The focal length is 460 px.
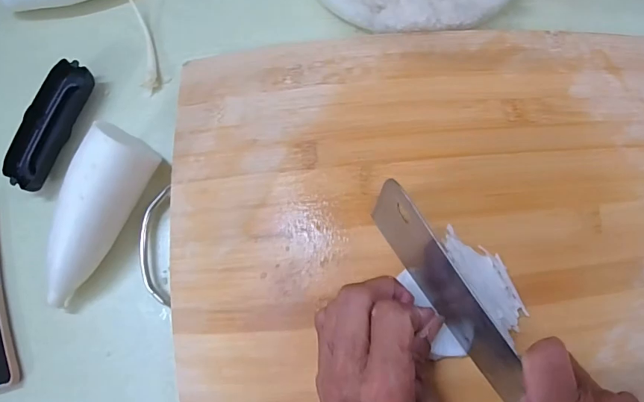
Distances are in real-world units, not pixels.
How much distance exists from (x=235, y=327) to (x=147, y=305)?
77 mm

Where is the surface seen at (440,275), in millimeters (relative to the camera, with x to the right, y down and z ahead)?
(68, 44, 259)

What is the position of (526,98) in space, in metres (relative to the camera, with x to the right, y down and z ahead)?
(0.139, -0.073, 0.290)

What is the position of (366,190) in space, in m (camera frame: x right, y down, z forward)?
(0.028, -0.006, 0.288)

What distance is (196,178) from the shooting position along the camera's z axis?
310 mm

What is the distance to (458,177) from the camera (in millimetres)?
283

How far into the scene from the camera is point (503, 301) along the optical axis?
0.252m

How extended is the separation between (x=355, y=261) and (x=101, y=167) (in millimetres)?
179

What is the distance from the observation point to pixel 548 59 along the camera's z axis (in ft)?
0.968

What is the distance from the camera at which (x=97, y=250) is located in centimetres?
30.2

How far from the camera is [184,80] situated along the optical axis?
13.08 inches

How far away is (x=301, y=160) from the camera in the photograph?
30.1 cm

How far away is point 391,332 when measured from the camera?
21.2 cm

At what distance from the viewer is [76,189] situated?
281 mm
